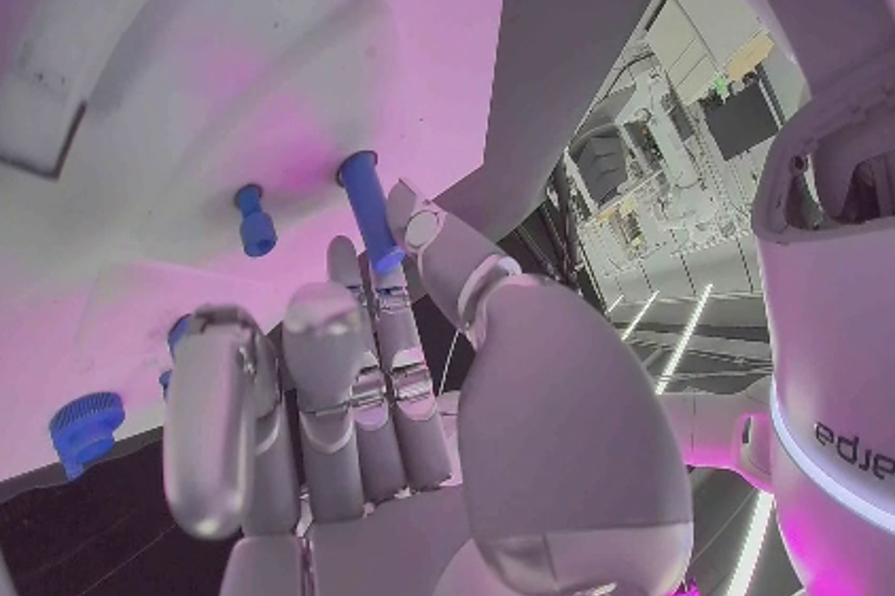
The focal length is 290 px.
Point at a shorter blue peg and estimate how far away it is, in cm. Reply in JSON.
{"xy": [253, 217], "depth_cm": 8.7}
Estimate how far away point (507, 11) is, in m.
0.098
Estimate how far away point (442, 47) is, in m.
0.099
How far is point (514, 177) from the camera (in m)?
0.323
